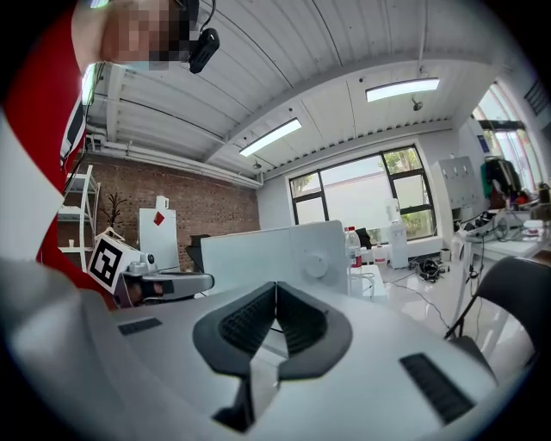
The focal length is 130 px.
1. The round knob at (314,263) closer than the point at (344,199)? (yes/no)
yes
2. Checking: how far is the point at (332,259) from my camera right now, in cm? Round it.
It's 20 centimeters away.
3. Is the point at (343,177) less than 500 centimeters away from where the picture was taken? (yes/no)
yes
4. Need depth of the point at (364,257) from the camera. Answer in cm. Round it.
Maybe 227 centimeters.
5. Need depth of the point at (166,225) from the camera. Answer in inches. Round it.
Estimated at 60 inches.
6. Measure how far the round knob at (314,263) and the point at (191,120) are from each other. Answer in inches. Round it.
It comes to 98 inches.
